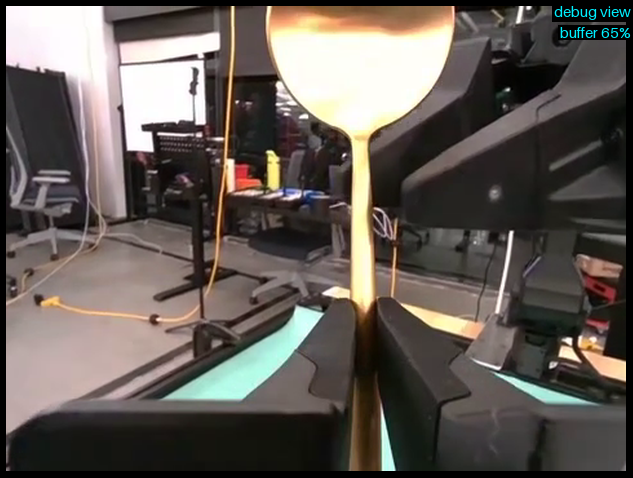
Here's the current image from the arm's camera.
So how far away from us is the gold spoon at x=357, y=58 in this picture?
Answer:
0.4 feet
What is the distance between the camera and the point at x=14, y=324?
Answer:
8.8 feet
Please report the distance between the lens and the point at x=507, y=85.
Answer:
0.5 feet
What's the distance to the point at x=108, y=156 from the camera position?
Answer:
15.9 feet
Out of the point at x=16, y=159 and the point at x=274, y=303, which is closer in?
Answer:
the point at x=274, y=303
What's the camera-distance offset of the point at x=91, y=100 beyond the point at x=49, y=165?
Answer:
2.0 feet
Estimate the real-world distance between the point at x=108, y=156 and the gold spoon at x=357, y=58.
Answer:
17.6 feet
